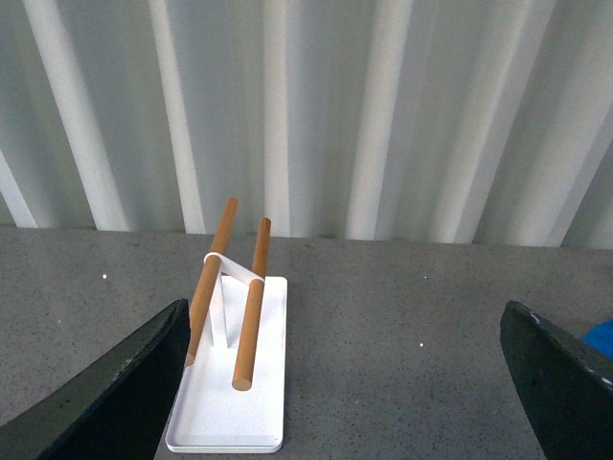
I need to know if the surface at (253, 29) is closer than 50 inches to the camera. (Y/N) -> Y
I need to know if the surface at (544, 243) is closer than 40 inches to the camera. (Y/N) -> Y
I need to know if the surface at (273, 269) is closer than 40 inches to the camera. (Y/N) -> Y
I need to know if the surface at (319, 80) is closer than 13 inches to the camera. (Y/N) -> N
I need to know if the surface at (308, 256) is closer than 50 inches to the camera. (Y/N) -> Y
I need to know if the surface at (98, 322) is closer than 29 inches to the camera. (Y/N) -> Y
